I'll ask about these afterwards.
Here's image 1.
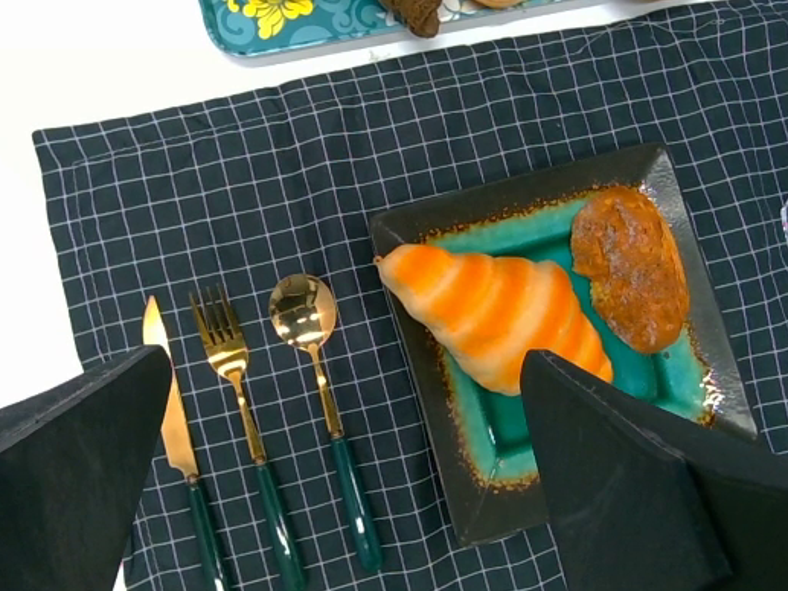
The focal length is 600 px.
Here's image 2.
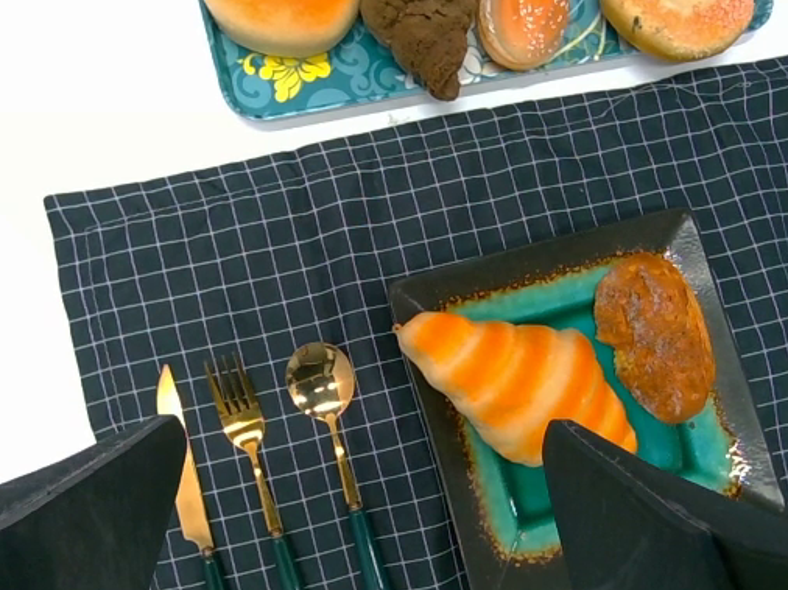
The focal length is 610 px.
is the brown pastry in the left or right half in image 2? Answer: Right.
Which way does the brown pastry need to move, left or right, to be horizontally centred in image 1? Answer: Left.
